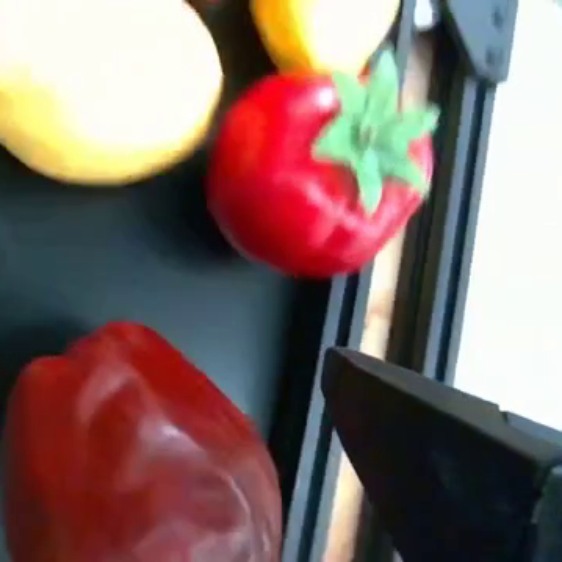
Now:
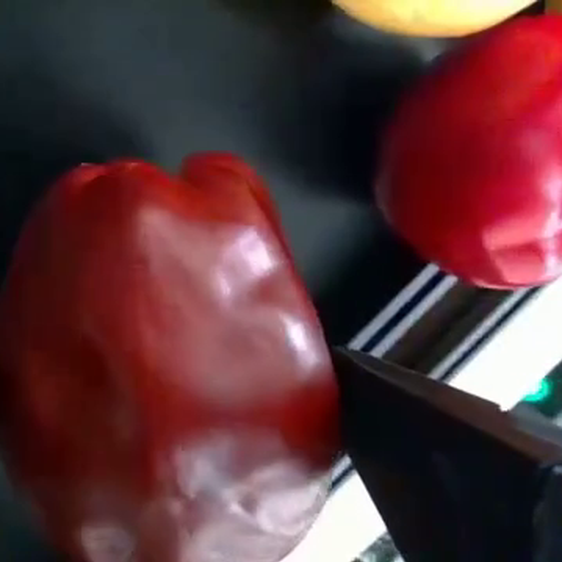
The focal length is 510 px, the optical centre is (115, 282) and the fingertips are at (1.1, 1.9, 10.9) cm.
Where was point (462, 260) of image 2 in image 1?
[312, 263]
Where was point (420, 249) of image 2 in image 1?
[289, 271]
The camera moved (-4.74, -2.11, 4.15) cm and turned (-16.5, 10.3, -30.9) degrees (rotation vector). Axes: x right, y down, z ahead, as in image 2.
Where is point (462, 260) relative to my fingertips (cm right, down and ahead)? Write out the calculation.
Same point in image 1: (312, 263)
Lens distortion: small
With the camera's turn undone = (312, 263) rotated by (16.5, -10.3, 30.9) degrees = (240, 202)
Shift in x = 240 - 462 = -222 px
Pixels from centre = 240 - 115 = 125 px
Depth = (focal length × move right - pixels from centre × move ahead) / shift = (510 × (-4.74) - 125 × 4.15) / (-222) = (-2417.4 - 518.75) / (-222) = -2936.15 / (-222) = 13.2 cm
Right of the camera = (x - centre x) × depth / focal length = (462 - 115) × 13.2 / 510 = 9.0 cm
Down from the camera = (y - centre y) × depth / focal length = (260 - 282) × 13.2 / 510 = -0.6 cm
Offset = (right, down, depth) - fingertips = (9.0, -0.6, 13.2) - (1.1, 1.9, 10.9) = (7.9, -2.5, 2.3) cm
If I closed now, would that point be between the fingertips? no
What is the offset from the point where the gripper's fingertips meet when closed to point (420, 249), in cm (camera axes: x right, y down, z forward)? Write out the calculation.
Same point in image 1: (289, 271)
Lens distortion: small
With the camera's turn undone = (289, 271) rotated by (16.5, -10.3, 30.9) degrees = (218, 197)
Shift in x = 218 - 420 = -202 px
Pixels from centre = 218 - 115 = 103 px
Depth = (focal length × move right - pixels from centre × move ahead) / shift = (510 × (-4.74) - 103 × 4.15) / (-202) = (-2417.4 - 427.45) / (-202) = -2844.85 / (-202) = 14.1 cm
Right of the camera = (x - centre x) × depth / focal length = (420 - 115) × 14.1 / 510 = 8.4 cm
Down from the camera = (y - centre y) × depth / focal length = (249 - 282) × 14.1 / 510 = -0.9 cm
Offset = (right, down, depth) - fingertips = (8.4, -0.9, 14.1) - (1.1, 1.9, 10.9) = (7.3, -2.8, 3.2) cm
If I closed now, would that point be between the fingertips? no
